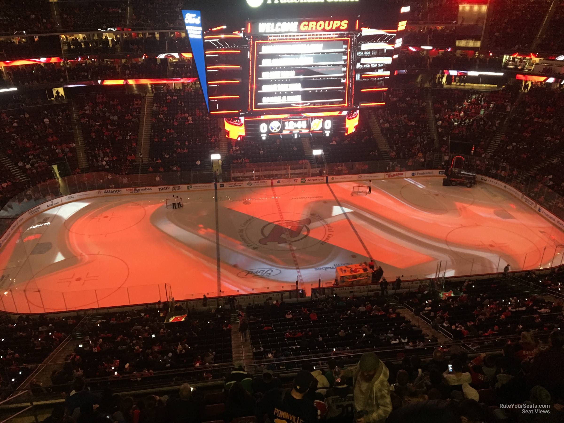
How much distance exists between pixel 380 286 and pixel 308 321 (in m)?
5.18

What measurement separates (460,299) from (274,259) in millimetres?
9980

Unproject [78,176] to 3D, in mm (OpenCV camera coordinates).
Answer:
(-15063, -2578, 30375)

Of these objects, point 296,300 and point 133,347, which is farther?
point 296,300

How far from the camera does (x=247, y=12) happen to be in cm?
2045

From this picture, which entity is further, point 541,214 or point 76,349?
point 541,214

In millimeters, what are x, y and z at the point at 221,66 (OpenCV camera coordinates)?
(-3202, -7650, 21672)

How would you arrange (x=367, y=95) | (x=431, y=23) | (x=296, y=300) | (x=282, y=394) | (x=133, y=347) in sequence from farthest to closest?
1. (x=431, y=23)
2. (x=367, y=95)
3. (x=296, y=300)
4. (x=133, y=347)
5. (x=282, y=394)

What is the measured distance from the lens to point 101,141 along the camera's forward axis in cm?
3491

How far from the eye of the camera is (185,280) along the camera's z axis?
68.5 ft

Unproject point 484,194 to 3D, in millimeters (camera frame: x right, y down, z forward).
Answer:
(15451, -1264, 31375)

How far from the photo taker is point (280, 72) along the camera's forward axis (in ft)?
74.0

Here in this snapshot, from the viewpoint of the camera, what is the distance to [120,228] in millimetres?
26625

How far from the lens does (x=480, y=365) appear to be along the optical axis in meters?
7.23

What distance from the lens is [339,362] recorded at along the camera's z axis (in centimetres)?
870

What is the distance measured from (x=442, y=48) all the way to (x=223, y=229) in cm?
3002

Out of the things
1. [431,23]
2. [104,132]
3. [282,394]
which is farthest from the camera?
[431,23]

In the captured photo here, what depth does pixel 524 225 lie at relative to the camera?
26.4 metres

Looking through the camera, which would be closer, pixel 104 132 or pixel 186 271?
pixel 186 271

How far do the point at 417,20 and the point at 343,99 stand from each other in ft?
80.9

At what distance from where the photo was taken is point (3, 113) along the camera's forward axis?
108 ft

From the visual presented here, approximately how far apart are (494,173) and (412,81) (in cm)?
1582

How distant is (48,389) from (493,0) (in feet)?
151
